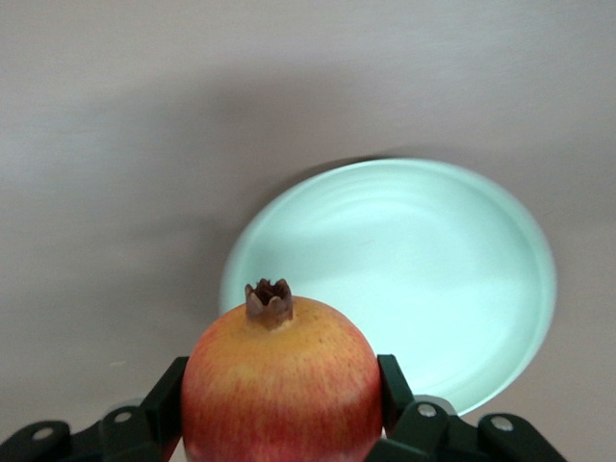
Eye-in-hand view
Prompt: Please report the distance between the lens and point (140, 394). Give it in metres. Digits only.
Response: 0.344

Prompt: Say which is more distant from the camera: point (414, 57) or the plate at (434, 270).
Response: plate at (434, 270)

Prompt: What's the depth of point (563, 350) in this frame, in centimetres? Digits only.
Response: 29.7

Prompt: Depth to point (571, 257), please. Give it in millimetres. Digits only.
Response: 267

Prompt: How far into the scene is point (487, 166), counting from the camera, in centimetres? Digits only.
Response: 24.7

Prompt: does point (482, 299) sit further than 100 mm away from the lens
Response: Yes

